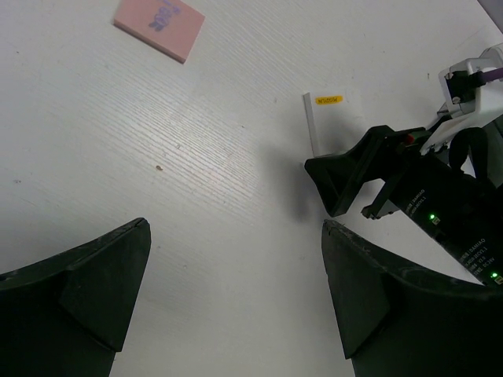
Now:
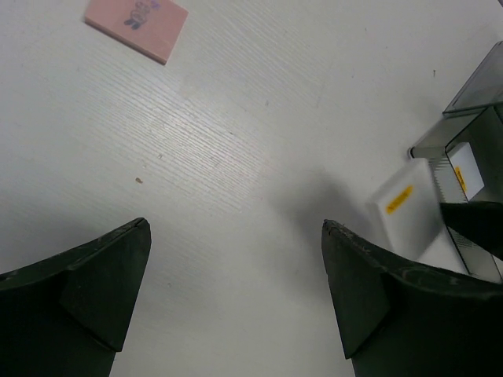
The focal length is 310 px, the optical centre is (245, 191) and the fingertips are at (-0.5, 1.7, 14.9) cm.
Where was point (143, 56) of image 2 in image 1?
[164, 55]
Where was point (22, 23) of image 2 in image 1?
[59, 24]
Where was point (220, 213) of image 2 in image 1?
[232, 200]
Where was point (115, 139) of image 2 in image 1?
[138, 129]
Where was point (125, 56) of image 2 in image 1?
[148, 55]
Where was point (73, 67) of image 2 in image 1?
[102, 63]
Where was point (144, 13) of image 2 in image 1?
[166, 17]
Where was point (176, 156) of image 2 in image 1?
[193, 147]
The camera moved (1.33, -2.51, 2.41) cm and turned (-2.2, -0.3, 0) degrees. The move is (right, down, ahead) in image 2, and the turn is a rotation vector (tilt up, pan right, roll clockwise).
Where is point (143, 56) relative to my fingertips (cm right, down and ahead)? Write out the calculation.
Same point in image 1: (164, 55)
Lens distortion: small
With the camera's turn undone = (164, 55) rotated by (2.2, 0.3, 0) degrees = (164, 41)
Shift in x = 164 - 143 = 21 px
Pixels from centre = 164 - 245 = -81 px
Depth = (focal length × move right - pixels from centre × move ahead) / shift = (310 × 1.33 - (-81) × 2.41) / 21 = (412.3 - (-195.21)) / 21 = 607.51 / 21 = 28.9 cm
Right of the camera ≈ -9.6 cm
Down from the camera ≈ -12.8 cm
Offset = (right, down, depth) - fingertips = (-9.6, -12.8, 28.9) - (-0.5, 1.7, 14.9) = (-9.1, -14.5, 14.0) cm
Between the fingers? no
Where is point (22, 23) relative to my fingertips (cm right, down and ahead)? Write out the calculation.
Same point in image 1: (59, 24)
Lens distortion: small
With the camera's turn undone = (59, 24) rotated by (2.2, 0.3, 0) degrees = (57, 9)
Shift in x = 57 - 22 = 35 px
Pixels from centre = 57 - 245 = -188 px
Depth = (focal length × move right - pixels from centre × move ahead) / shift = (310 × 1.33 - (-188) × 2.41) / 35 = (412.3 - (-453.08)) / 35 = 865.38 / 35 = 24.7 cm
Right of the camera ≈ -18.0 cm
Down from the camera ≈ -13.6 cm
Offset = (right, down, depth) - fingertips = (-18.0, -13.6, 24.7) - (-0.5, 1.7, 14.9) = (-17.5, -15.3, 9.8) cm
Between the fingers? no
